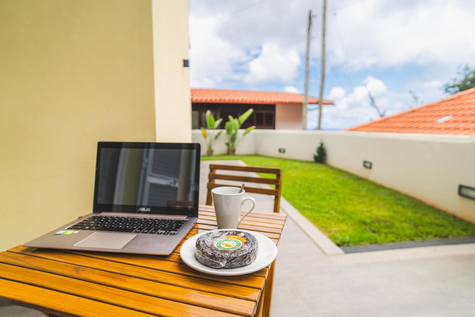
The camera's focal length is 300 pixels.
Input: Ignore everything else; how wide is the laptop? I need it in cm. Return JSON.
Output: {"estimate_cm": 33.5}
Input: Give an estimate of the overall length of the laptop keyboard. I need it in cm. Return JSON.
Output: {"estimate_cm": 27.0}
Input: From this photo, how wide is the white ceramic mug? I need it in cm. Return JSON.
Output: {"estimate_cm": 9.8}
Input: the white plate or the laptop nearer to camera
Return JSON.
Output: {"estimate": "white plate"}
